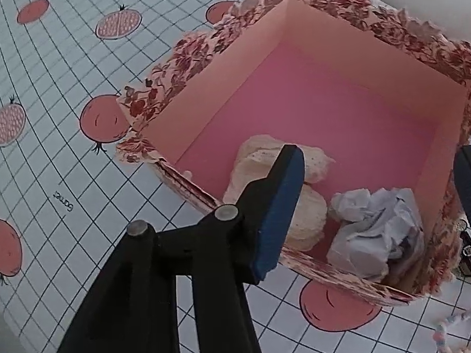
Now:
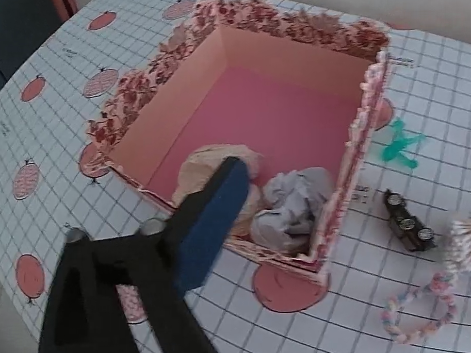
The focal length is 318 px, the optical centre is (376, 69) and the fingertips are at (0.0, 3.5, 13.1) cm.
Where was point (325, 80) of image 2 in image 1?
[398, 88]
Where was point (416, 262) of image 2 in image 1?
[462, 285]
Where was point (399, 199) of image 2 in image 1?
[465, 226]
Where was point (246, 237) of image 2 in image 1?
[314, 255]
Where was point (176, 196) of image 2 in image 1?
[229, 193]
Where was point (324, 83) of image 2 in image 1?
[396, 91]
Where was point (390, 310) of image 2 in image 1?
[443, 332]
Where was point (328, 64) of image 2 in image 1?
[408, 72]
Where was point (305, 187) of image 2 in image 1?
[408, 214]
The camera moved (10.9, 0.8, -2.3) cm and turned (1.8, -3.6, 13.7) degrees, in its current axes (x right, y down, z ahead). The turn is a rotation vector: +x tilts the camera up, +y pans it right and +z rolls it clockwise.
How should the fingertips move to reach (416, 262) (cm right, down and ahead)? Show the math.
In image 1: (462, 285)
Lens distortion: too large to triangulate
Depth ~ 25.7 cm
Right of the camera ~ 3.7 cm
Down from the camera ~ 18.0 cm
From the fingertips = (right, down, depth) - fingertips = (3.7, 18.0, 25.7) - (0.0, 3.5, 13.1) = (3.7, 14.5, 12.6) cm
Is that point where the fingertips would close? no
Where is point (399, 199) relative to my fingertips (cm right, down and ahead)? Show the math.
In image 1: (465, 226)
Lens distortion: too large to triangulate
Depth ~ 27.0 cm
Right of the camera ~ 2.1 cm
Down from the camera ~ 11.7 cm
From the fingertips = (right, down, depth) - fingertips = (2.1, 11.7, 27.0) - (0.0, 3.5, 13.1) = (2.1, 8.2, 13.9) cm
Is that point where the fingertips would close? no
